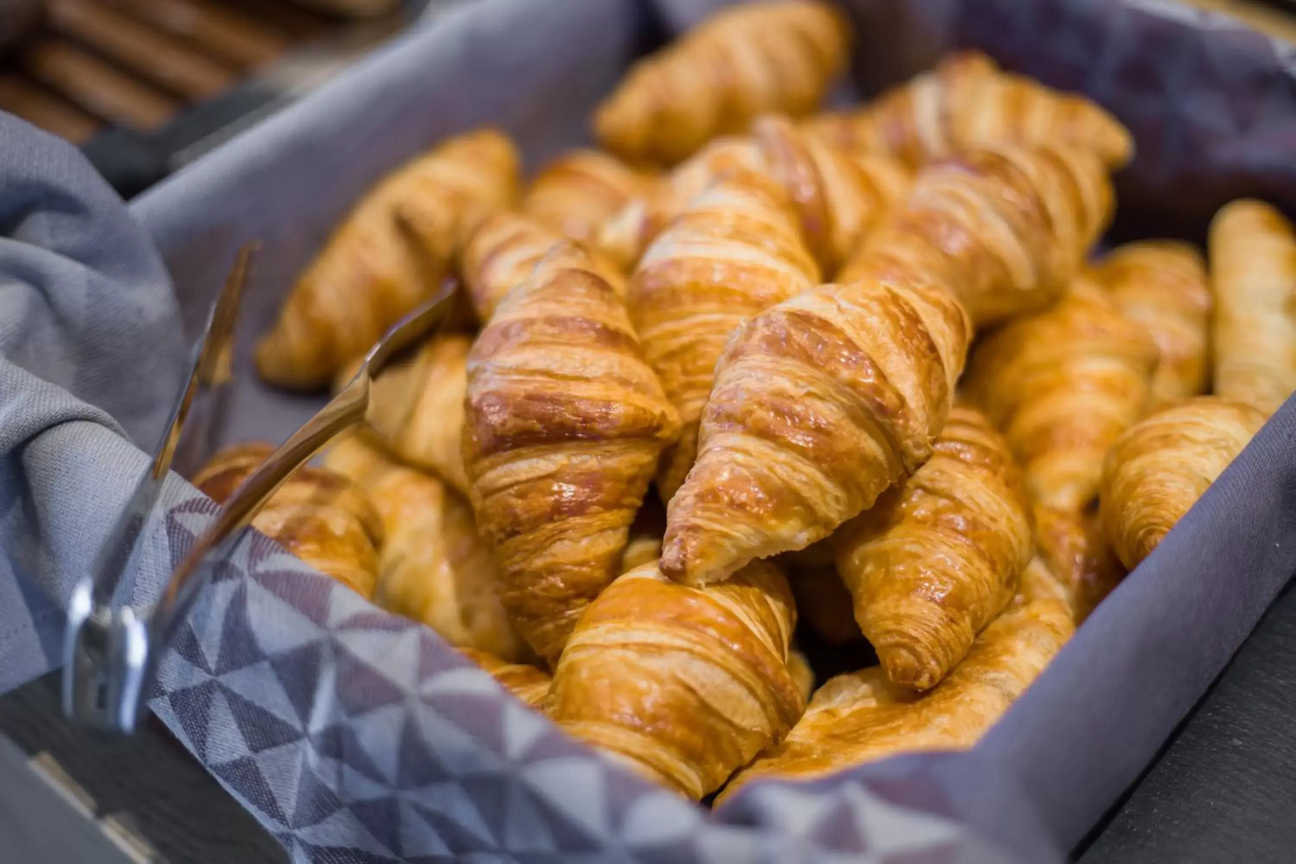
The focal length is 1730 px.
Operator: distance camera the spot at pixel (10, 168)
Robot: Approx. 58.4 centimeters.
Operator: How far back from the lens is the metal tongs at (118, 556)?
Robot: Approx. 50.1 centimeters.
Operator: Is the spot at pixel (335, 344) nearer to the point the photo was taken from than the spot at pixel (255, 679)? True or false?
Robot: False.
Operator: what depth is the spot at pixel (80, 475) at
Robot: Approx. 52.1 centimeters.
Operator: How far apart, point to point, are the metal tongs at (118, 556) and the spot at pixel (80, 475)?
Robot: Approx. 3.5 centimeters.
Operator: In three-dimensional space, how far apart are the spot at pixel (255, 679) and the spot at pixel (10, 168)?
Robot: Approx. 21.1 centimeters.
